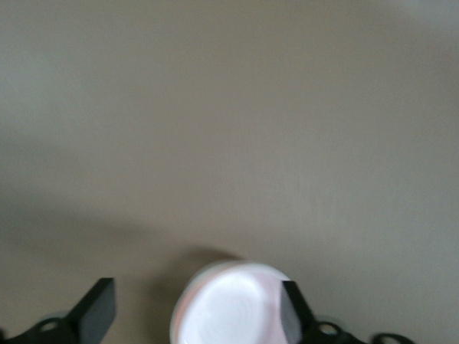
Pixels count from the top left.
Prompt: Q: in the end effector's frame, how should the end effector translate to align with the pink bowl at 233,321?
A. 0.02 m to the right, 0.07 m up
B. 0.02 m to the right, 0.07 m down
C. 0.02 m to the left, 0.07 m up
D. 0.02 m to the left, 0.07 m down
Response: B. 0.02 m to the right, 0.07 m down

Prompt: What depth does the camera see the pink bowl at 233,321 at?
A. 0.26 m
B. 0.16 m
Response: A. 0.26 m

